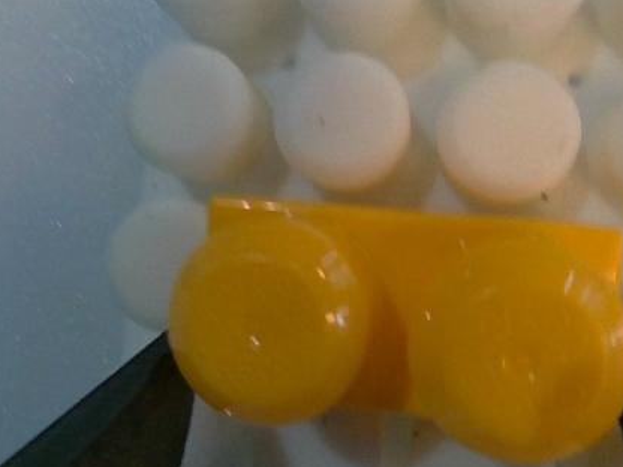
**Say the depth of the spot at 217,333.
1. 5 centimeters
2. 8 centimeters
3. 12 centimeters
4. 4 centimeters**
2

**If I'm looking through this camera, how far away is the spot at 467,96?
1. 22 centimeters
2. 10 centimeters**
2

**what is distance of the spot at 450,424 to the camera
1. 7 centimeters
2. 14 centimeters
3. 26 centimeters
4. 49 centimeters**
1

